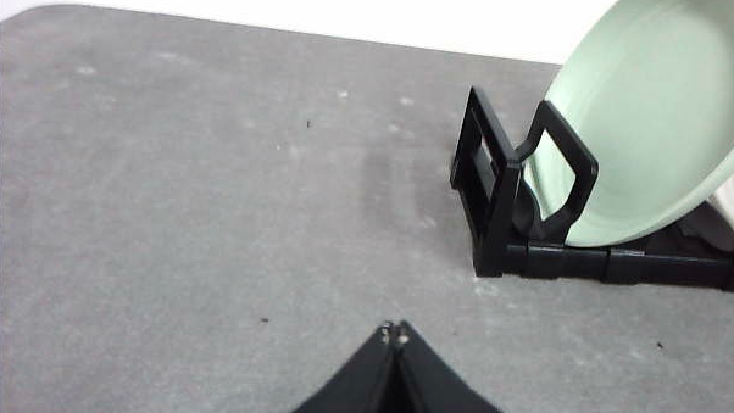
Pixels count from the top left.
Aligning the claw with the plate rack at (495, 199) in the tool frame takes 57 mm to the right and 23 mm down.
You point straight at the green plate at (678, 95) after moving 172 mm to the right and 29 mm up.
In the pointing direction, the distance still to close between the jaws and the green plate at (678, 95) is 229 mm.
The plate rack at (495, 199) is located 195 mm from the end effector's fingertips.
